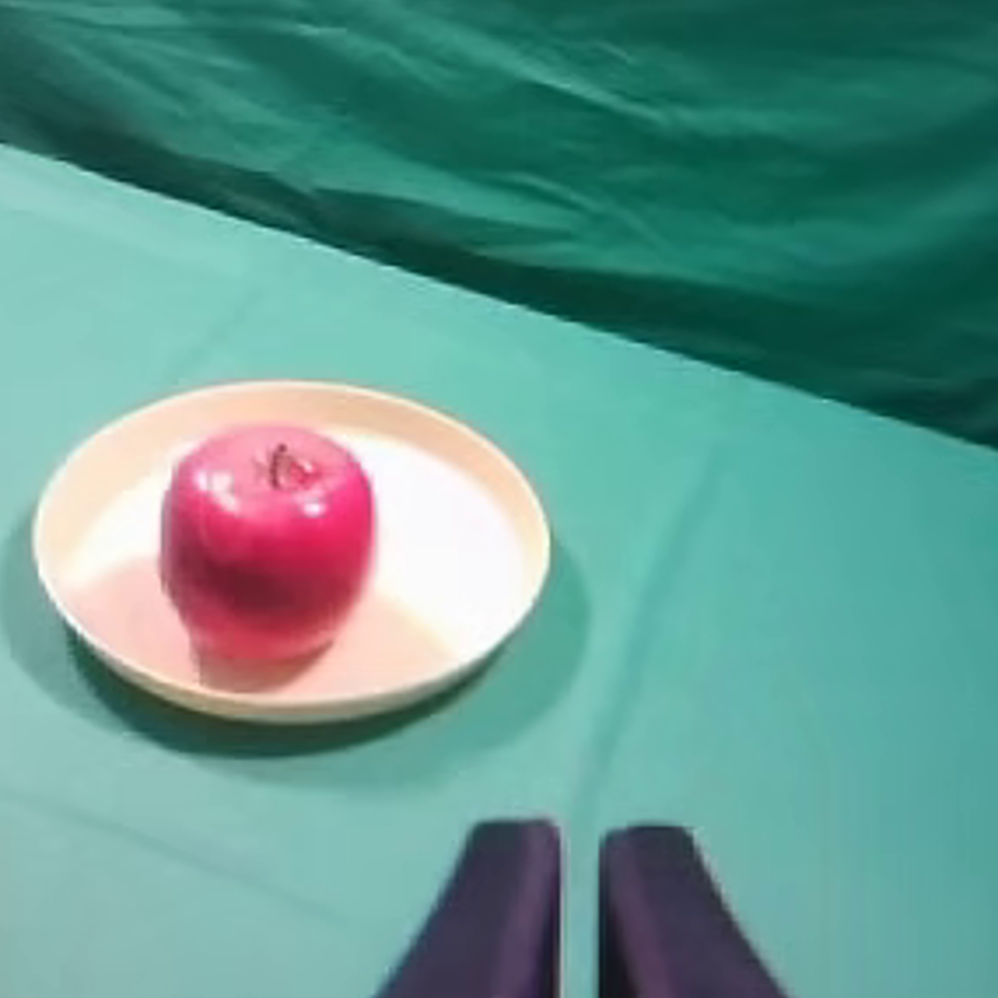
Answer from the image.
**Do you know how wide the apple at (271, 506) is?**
about 5.8 centimeters

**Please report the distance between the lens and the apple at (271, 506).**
about 57.6 centimeters

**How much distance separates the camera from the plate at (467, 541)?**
about 66.2 centimeters

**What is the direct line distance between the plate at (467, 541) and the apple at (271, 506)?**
about 10.0 centimeters

